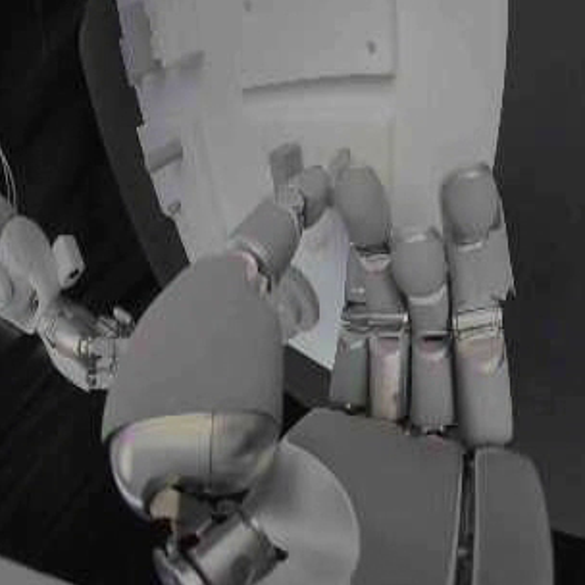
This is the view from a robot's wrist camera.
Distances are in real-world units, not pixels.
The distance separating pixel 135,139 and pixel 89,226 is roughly 39 inches.
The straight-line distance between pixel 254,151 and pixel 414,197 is 5 inches.
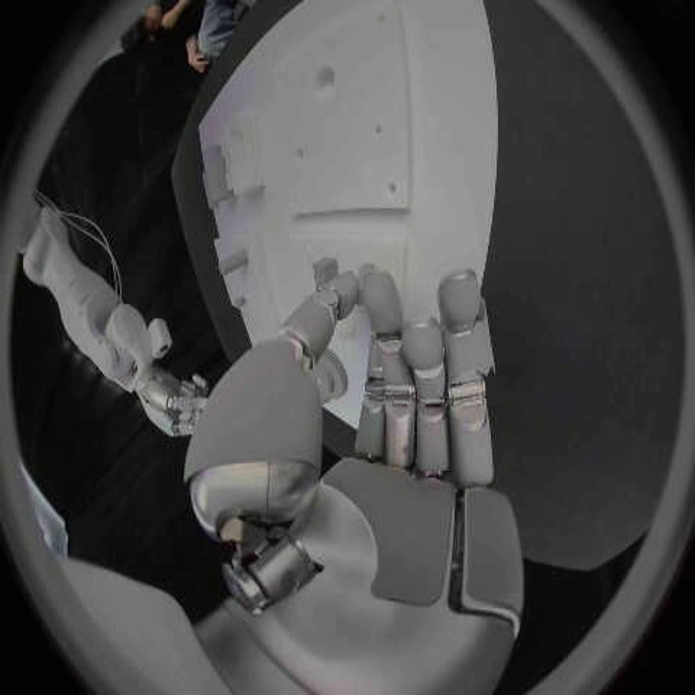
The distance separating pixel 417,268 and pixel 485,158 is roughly 3 inches.
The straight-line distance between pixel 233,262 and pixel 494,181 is 10 inches.
